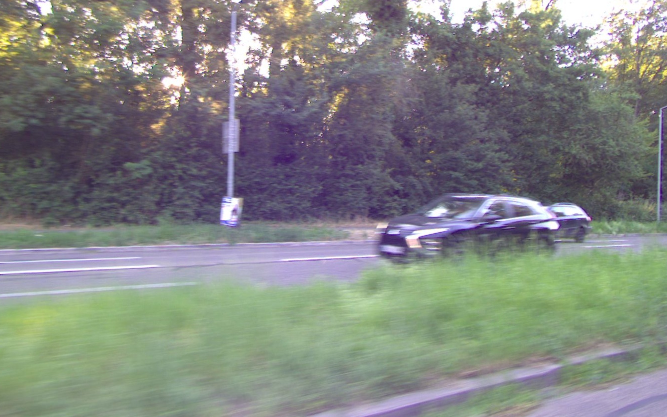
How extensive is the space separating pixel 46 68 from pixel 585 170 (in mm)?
31695

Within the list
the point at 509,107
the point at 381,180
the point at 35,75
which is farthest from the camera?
the point at 509,107

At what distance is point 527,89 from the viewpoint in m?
30.3

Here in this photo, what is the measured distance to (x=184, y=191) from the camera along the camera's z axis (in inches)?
716

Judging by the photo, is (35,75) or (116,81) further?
(116,81)

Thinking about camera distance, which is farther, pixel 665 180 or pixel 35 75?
pixel 665 180

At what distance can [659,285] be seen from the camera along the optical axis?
279 inches

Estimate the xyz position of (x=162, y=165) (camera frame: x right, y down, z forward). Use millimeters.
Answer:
(-6461, -1573, 17844)

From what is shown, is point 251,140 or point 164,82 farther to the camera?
point 251,140

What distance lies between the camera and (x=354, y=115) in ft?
67.9

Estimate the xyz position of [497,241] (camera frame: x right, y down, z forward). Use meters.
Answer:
(2.53, 0.50, 7.93)

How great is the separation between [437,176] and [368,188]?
4.13m

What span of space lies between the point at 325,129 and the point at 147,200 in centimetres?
809

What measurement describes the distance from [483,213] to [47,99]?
13.8 meters

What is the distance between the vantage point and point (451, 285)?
5855mm

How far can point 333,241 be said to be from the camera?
52.7 ft

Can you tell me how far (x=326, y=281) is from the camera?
6.59m

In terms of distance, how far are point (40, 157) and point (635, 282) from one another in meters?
19.3

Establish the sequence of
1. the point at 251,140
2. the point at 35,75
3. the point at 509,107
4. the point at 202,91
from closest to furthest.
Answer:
the point at 35,75, the point at 202,91, the point at 251,140, the point at 509,107

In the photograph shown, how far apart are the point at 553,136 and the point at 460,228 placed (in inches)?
1243

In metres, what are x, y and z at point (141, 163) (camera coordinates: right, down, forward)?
(-6.84, -1.53, 16.83)

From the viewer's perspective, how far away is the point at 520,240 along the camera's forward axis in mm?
8389

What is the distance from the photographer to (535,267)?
6651mm
